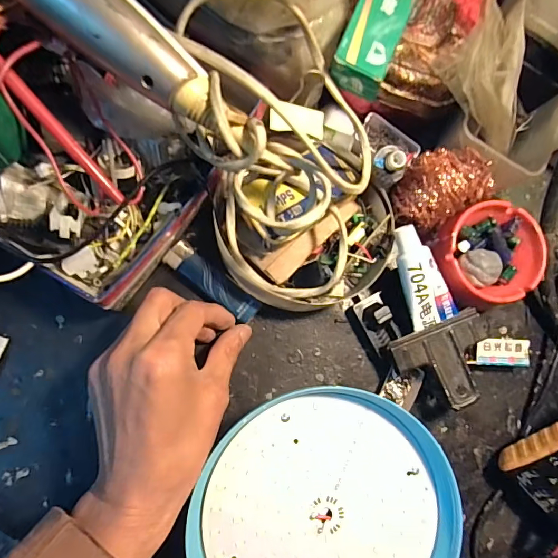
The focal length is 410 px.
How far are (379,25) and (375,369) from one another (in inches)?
9.76

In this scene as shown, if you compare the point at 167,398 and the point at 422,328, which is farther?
the point at 422,328

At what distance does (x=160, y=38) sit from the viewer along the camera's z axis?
0.710 ft

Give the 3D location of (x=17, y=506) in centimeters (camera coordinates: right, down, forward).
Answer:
(-18.8, 16.5, 29.1)

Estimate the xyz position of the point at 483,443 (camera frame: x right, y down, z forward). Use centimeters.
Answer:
(17.4, 14.1, 33.2)

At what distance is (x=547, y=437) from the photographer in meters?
0.295

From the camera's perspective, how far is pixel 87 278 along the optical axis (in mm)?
297

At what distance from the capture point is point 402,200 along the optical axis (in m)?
0.319

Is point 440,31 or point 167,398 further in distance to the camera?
point 440,31

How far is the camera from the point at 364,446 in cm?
28.5

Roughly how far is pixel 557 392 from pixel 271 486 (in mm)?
267

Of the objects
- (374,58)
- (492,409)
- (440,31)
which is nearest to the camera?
(374,58)

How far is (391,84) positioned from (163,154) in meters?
0.176

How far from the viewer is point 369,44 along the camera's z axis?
0.270 metres

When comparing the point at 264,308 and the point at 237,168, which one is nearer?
the point at 237,168

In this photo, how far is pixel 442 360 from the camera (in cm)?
30.5

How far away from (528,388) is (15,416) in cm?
41.2

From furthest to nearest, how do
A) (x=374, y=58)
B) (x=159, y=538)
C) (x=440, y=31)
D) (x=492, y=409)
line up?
(x=492, y=409) → (x=440, y=31) → (x=374, y=58) → (x=159, y=538)

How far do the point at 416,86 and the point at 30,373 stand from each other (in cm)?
35.8

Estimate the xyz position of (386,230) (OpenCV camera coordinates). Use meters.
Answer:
(0.083, -0.036, 0.310)

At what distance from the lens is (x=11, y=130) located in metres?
0.241

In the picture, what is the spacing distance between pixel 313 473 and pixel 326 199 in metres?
0.188

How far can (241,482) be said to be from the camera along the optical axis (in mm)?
273
